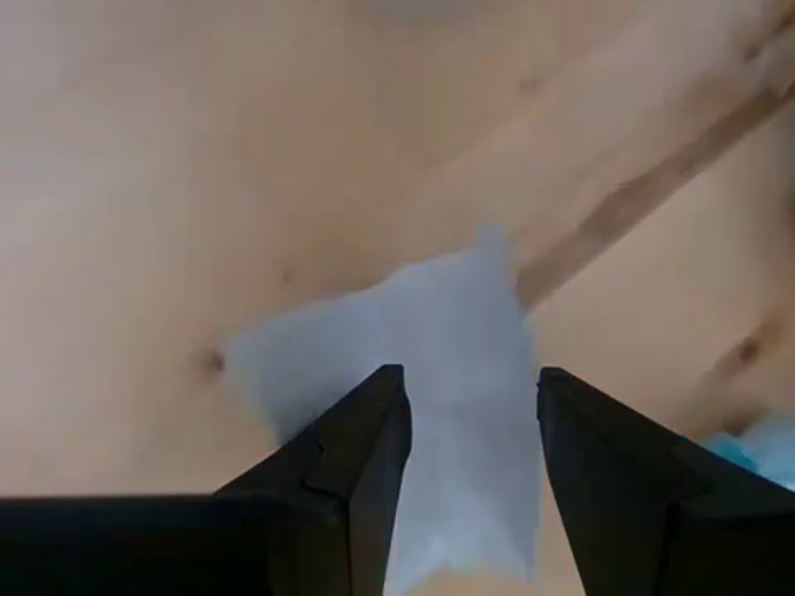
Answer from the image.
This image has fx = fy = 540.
[request] How far is the small white paper scrap seen at (441, 346) beyond where the jaws currently end, along the gripper axis? Use mm.
[reply] About 25 mm.
[request] Tell me the sideways offset of the small white paper scrap seen at (441, 346) relative to the end effector. Use mm.
[reply] 7 mm left.
